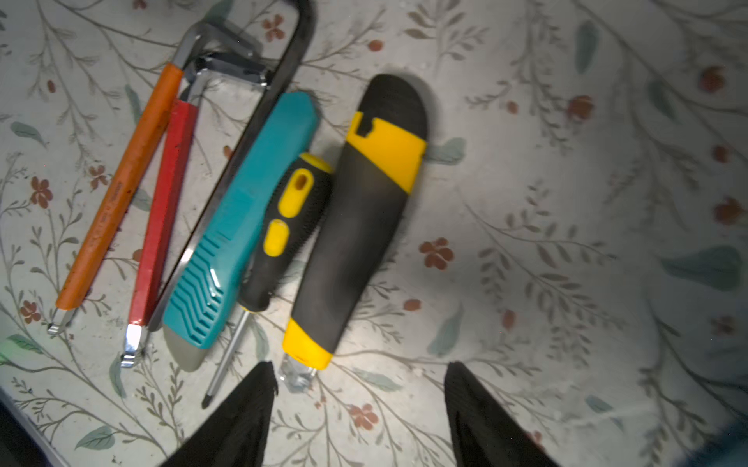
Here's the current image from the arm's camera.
Were the photo reflected across its horizontal midline, where would the teal cutter end up, left or right?
Answer: left
If I stand where the camera is, which way do I move my hand to go from the teal cutter to the black-and-yellow handle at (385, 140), left or right?
Answer: right
When handing tools across in bottom-to-top image order, which of the black-and-yellow handle or the teal cutter passes over last?
Answer: the black-and-yellow handle
Scanning upward from the bottom edge of the image, which of the teal cutter or the black-and-yellow handle do you hit last?
Answer: the black-and-yellow handle
